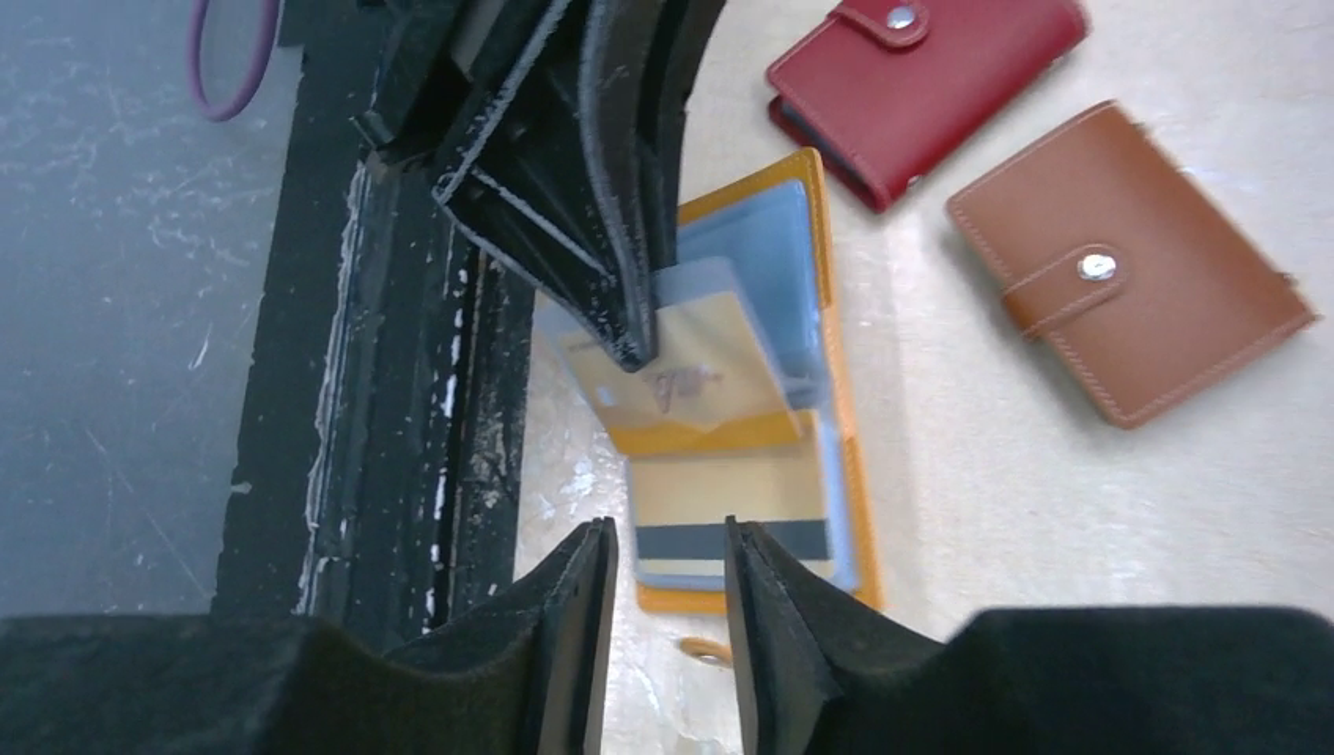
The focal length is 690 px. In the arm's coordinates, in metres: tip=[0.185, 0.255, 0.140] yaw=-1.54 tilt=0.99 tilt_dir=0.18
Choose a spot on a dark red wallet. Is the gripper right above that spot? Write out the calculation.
Dark red wallet: pixel (905, 69)
Where the gripper would land: (743, 552)
Error right in the picture: about 0.075 m
Error up in the picture: about 0.184 m
Picture right, in the arm's axes = (cos(yaw), sin(yaw)) = (cos(-1.54), sin(-1.54)) = (0.031, -1.000)
Picture up, in the arm's axes = (-sin(yaw), cos(yaw)) = (1.000, 0.031)
Move = error right * picture right + error up * picture up = 0.075 * (0.031, -1.000) + 0.184 * (1.000, 0.031) = (0.186, -0.069) m
New position = tip + move = (0.185, 0.255) + (0.186, -0.069) = (0.371, 0.186) m
Length of the move = sqrt(0.186^2 + (-0.069)^2) = 0.198 m
Lined up (within 0.02 m)? 0.198 >= 0.02, so no
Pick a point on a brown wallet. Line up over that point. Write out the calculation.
Brown wallet: pixel (1136, 279)
Where the gripper would land: (743, 552)
Error right in the picture: about 0.144 m
Error up in the picture: about 0.091 m
Picture right, in the arm's axes = (cos(yaw), sin(yaw)) = (cos(-1.54), sin(-1.54)) = (0.031, -1.000)
Picture up, in the arm's axes = (-sin(yaw), cos(yaw)) = (1.000, 0.031)
Move = error right * picture right + error up * picture up = 0.144 * (0.031, -1.000) + 0.091 * (1.000, 0.031) = (0.095, -0.141) m
New position = tip + move = (0.185, 0.255) + (0.095, -0.141) = (0.280, 0.114) m
Length of the move = sqrt(0.095^2 + (-0.141)^2) = 0.170 m
Lined up before the move (within 0.02 m)? 0.170 >= 0.02, so no
